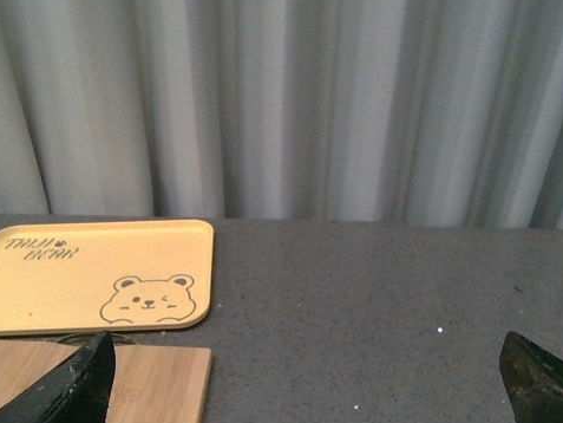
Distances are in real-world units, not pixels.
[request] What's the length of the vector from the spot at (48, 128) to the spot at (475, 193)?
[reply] 0.625 meters
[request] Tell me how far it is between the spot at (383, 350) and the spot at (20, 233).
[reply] 0.521 meters
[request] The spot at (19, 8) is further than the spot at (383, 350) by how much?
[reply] 0.125 meters
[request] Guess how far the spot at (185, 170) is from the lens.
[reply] 0.684 meters
